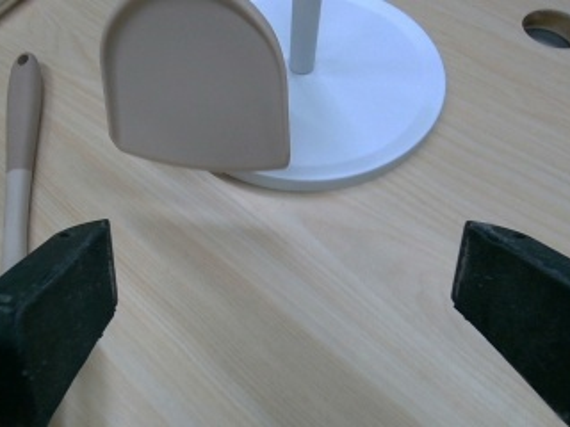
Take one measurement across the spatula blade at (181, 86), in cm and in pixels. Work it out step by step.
Real size ≈ 8.7 cm
Opposite edges: (105, 86), (287, 86)
Size in the image = 287 - 105 = 182 px
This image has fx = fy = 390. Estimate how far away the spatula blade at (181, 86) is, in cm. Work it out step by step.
Depth = focal length · real size / size in the image = 390 · 8.7 / 182 = 18.6 cm
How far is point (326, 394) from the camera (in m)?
0.193
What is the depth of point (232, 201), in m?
0.249
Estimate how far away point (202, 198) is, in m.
0.251
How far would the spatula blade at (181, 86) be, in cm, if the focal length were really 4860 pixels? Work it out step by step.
Depth = focal length · real size / size in the image = 4860 · 8.7 / 182 = 232.3 cm
